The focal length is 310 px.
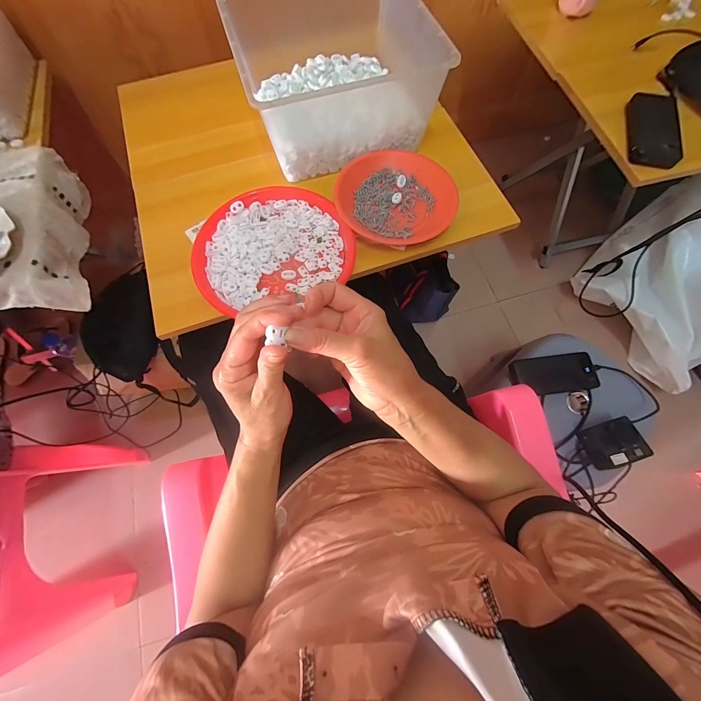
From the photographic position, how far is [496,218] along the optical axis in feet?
1.64

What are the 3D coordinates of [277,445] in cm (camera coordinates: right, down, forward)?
(-7.1, 9.3, 29.8)

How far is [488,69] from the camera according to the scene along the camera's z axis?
1004mm

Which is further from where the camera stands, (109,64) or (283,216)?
(109,64)

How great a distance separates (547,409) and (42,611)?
3.414 feet

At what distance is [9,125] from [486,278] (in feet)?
3.76

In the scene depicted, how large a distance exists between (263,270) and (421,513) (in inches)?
15.15

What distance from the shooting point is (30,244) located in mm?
484

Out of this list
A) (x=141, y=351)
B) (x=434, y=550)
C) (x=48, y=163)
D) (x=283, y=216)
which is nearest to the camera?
(x=434, y=550)

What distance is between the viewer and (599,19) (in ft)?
2.04

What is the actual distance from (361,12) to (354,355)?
0.67 metres

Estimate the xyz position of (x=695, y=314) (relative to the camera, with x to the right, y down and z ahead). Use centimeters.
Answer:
(83.4, -8.8, 74.2)

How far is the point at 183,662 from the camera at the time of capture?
229mm

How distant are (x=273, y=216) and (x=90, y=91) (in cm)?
110.5

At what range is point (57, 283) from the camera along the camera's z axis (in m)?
0.50

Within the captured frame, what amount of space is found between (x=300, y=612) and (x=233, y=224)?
0.49 m

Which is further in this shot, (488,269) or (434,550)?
(488,269)

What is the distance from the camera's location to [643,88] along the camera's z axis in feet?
1.88

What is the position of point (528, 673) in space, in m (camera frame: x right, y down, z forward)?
(0.092, 0.167, 0.159)

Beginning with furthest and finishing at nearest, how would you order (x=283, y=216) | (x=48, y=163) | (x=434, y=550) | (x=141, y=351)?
1. (x=141, y=351)
2. (x=48, y=163)
3. (x=283, y=216)
4. (x=434, y=550)

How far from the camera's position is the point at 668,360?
0.78m

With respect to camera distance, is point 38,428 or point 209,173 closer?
point 209,173

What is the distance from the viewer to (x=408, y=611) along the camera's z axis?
0.20 meters
